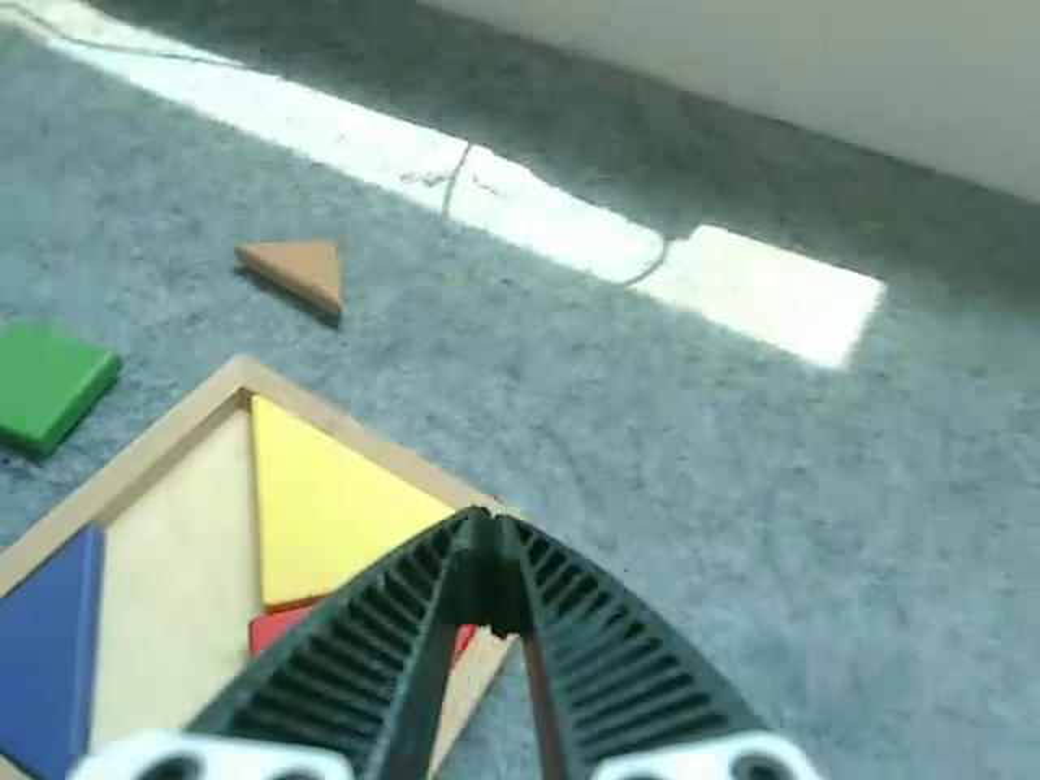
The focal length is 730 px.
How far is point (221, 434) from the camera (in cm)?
22.0
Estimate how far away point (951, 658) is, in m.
0.219
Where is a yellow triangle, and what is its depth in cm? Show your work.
Pixel: (333, 511)
Edge pixels: (265, 602), (353, 452)
Size in the image = √((353 - 265)² + (602 - 452)²) = 174 px
Physical size ≈ 4.8 cm
Depth = focal length · physical size / size in the image = 730 · 4.8 / 174 = 20.1 cm
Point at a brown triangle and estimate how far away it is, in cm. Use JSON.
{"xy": [301, 267], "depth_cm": 25.7}
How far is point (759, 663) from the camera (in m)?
0.209
